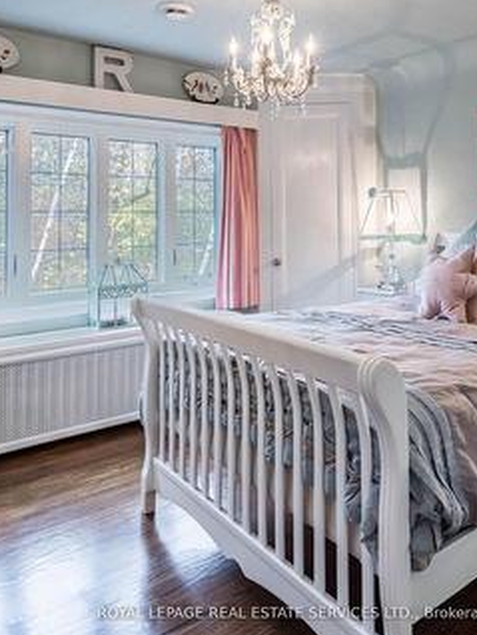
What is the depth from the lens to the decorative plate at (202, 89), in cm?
382.9
